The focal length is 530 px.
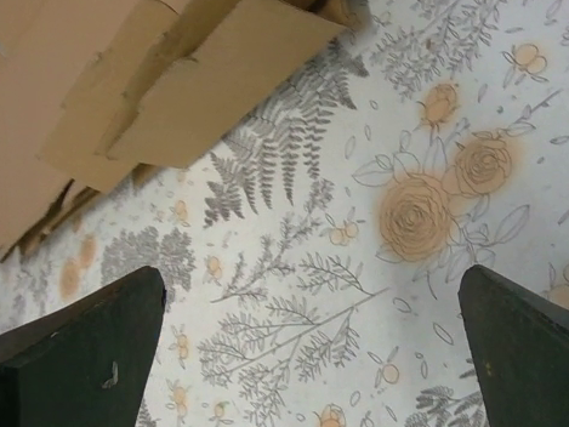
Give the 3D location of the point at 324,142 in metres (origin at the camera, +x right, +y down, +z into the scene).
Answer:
(0.023, -0.041, 0.302)

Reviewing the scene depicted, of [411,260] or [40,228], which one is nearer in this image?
[411,260]

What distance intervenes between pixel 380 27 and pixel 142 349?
0.728 feet

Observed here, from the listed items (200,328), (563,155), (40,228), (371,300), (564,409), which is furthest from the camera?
(40,228)

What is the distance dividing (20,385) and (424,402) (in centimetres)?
20.0

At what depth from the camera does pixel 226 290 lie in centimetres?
34.5

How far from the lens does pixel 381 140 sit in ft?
0.901

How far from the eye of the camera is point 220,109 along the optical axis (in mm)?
318

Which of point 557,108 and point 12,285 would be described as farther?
point 12,285

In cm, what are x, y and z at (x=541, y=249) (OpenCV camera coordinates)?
(10.7, 1.5, 21.1)

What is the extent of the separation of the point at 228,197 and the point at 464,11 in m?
0.185

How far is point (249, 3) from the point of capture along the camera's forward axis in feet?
0.782

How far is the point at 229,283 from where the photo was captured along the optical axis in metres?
0.343

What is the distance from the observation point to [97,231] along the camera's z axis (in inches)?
18.71

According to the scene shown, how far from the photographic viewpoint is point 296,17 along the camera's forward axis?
0.838 ft

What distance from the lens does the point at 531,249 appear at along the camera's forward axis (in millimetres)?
214

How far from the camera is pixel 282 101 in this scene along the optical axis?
33.1cm

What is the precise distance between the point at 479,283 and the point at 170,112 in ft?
0.747

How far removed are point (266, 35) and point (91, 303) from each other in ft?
0.614

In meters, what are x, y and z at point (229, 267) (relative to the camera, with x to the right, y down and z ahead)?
(-0.035, 0.035, 0.346)

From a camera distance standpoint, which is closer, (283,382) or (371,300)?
(371,300)

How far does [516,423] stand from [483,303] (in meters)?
0.030

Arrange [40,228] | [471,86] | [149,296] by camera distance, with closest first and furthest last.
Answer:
[149,296], [471,86], [40,228]
